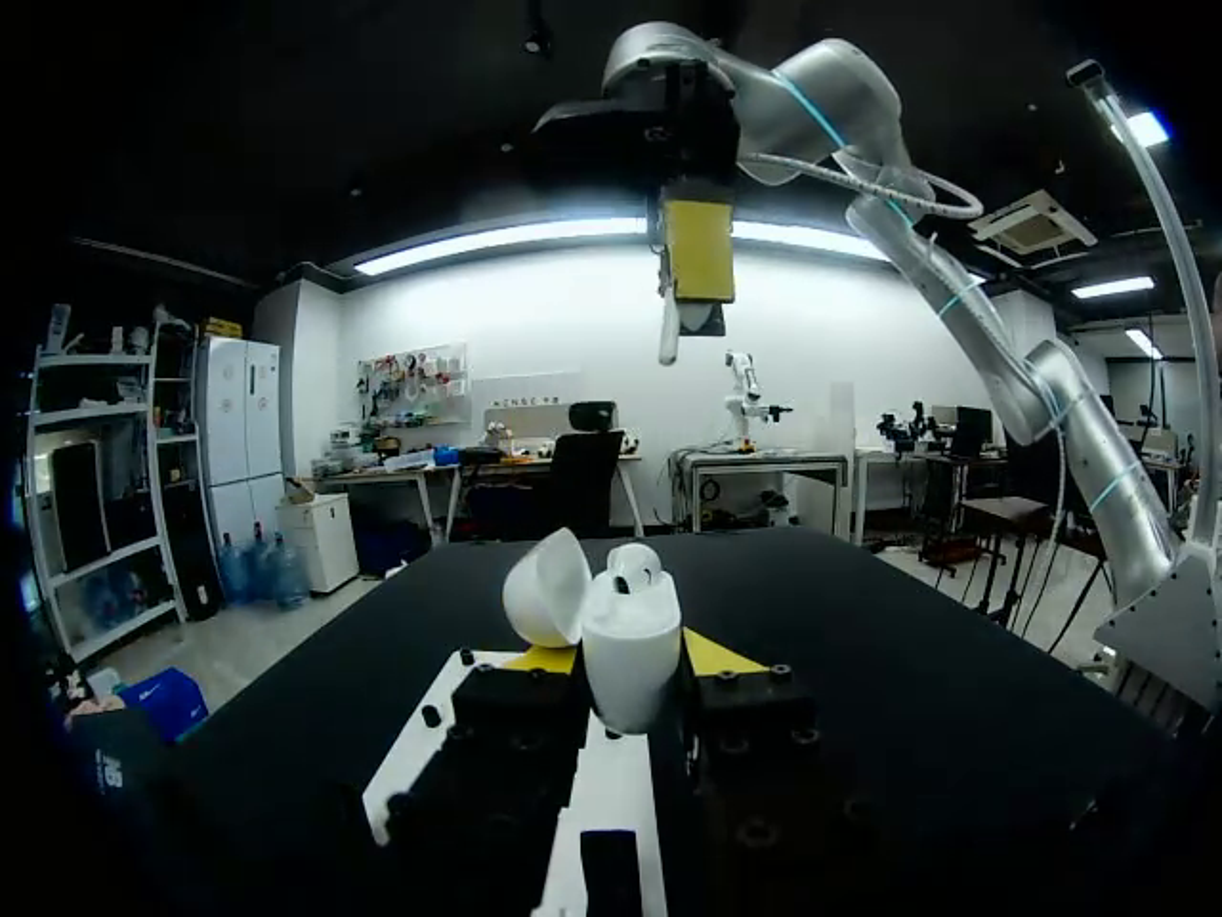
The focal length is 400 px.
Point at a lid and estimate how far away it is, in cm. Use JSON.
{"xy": [547, 587], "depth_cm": 10.8}
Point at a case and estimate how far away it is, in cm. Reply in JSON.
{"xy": [625, 650], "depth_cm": 9.9}
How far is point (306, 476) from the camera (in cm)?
254.6
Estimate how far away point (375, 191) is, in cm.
212.5
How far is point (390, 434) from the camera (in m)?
2.981
